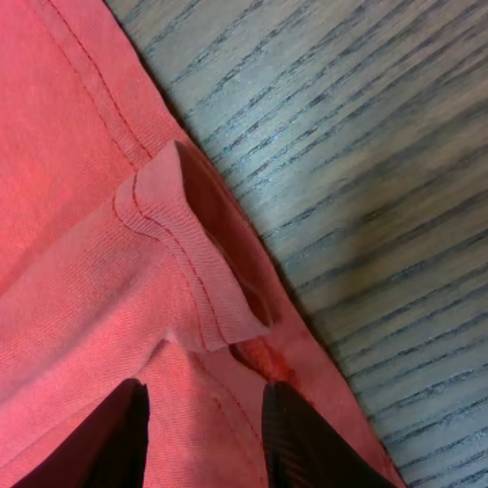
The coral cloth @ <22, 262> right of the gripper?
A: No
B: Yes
A
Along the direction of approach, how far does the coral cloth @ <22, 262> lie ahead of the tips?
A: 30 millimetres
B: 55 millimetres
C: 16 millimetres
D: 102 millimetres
B
